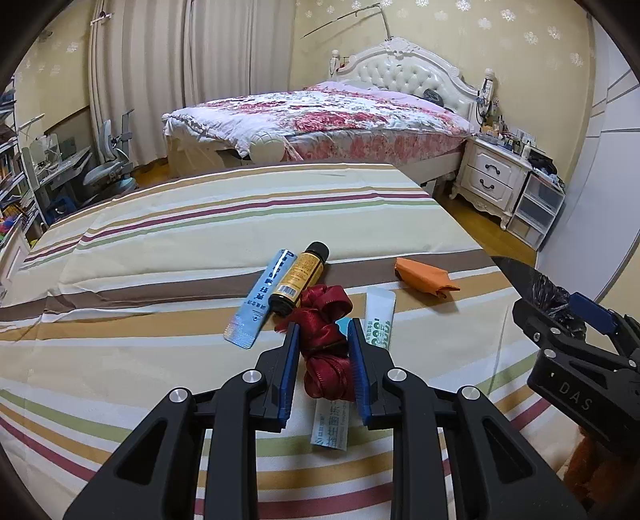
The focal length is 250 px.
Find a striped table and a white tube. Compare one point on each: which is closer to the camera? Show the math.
Striped table: at (159, 248), depth ~ 22.7 cm
White tube: at (380, 320), depth ~ 17.1 cm
Depths: 17.1 < 22.7
Closer: white tube
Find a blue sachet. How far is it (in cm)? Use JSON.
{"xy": [262, 300], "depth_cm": 17.7}
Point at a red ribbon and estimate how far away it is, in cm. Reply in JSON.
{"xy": [326, 340], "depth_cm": 11.3}
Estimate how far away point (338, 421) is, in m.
0.116
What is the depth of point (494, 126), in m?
1.382
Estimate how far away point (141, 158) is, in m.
1.951
